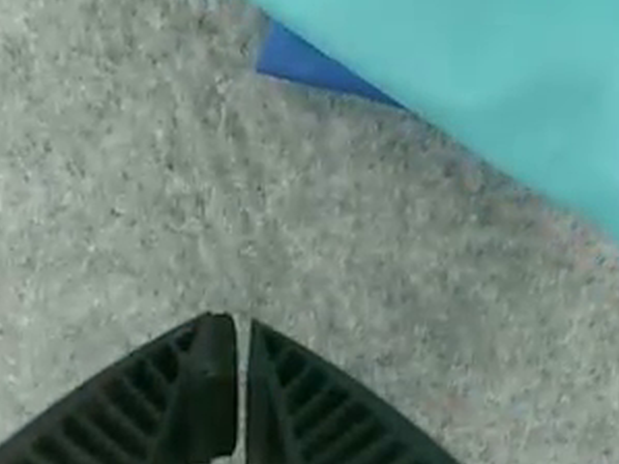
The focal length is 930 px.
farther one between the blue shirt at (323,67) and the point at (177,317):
point at (177,317)
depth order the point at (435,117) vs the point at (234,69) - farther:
point at (234,69)
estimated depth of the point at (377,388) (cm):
27
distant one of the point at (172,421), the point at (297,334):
point at (297,334)
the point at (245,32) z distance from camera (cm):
24
